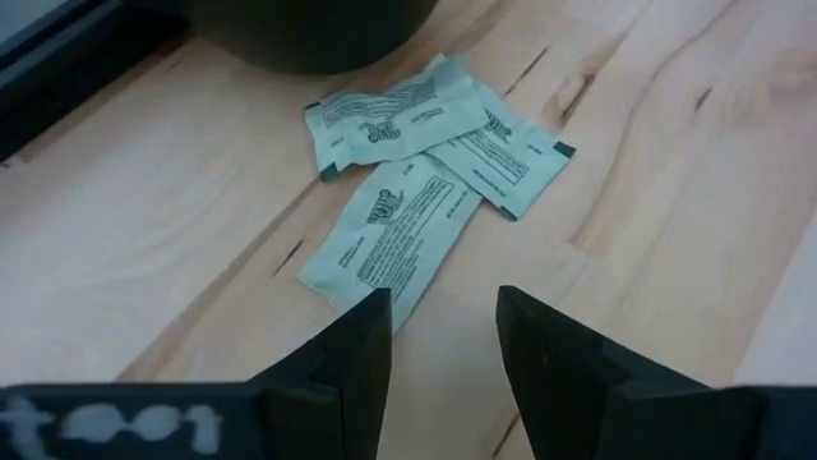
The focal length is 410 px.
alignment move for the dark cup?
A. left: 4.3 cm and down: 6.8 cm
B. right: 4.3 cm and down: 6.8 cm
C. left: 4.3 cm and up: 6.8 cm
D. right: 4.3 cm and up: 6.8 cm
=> C
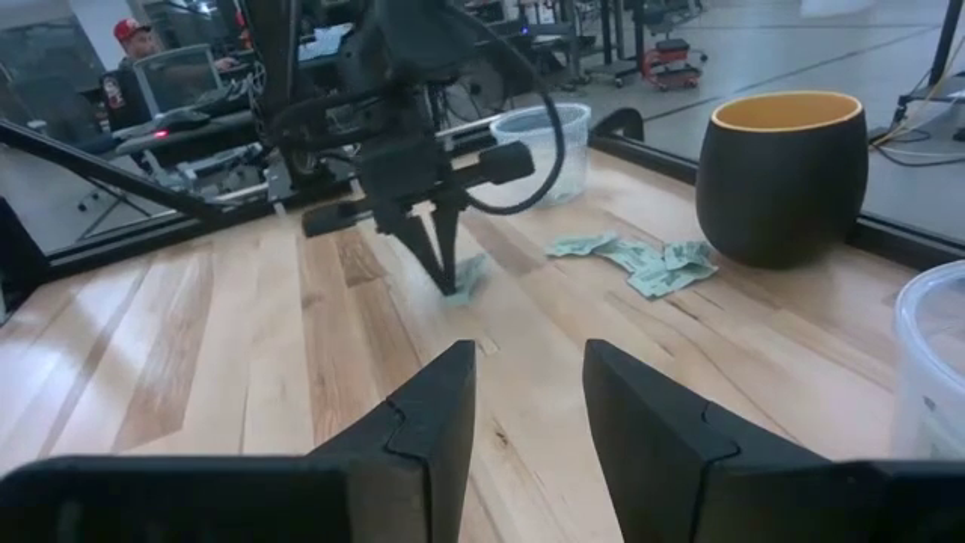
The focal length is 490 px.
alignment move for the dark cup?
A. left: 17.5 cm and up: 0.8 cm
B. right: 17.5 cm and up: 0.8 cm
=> B
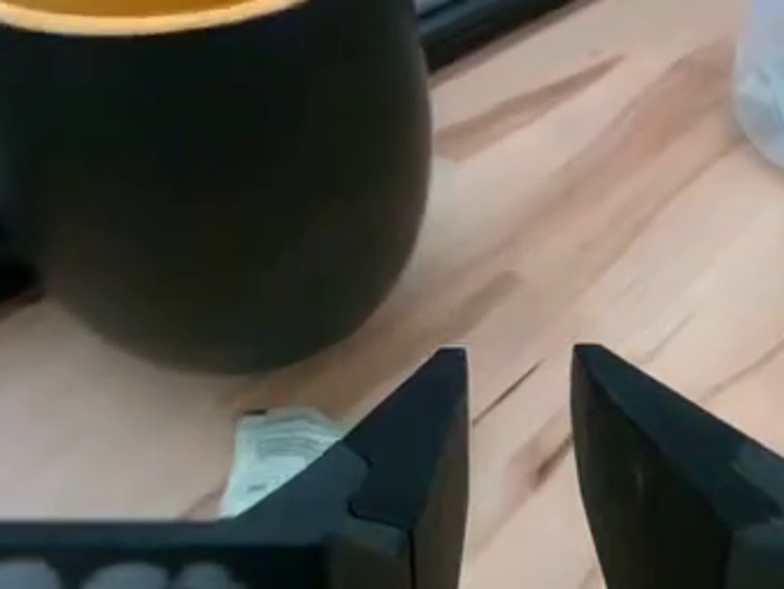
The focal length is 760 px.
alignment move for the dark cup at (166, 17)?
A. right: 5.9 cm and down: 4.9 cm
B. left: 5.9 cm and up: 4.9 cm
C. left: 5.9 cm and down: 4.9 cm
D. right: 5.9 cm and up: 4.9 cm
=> B
